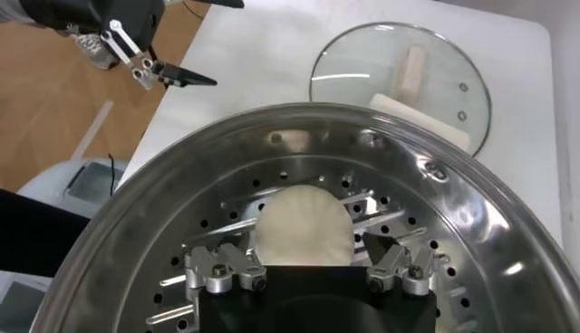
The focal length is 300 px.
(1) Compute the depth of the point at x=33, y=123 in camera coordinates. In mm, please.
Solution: 1331 mm
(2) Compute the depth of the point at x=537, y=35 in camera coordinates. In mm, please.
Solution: 533 mm
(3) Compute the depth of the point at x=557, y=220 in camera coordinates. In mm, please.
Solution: 412 mm
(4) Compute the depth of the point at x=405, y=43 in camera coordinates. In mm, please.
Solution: 517 mm
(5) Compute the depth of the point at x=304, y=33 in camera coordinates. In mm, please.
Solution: 524 mm
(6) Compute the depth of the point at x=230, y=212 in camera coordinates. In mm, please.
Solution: 249 mm
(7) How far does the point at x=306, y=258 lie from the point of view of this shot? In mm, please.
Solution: 221 mm
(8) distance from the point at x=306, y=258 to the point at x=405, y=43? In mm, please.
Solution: 449 mm
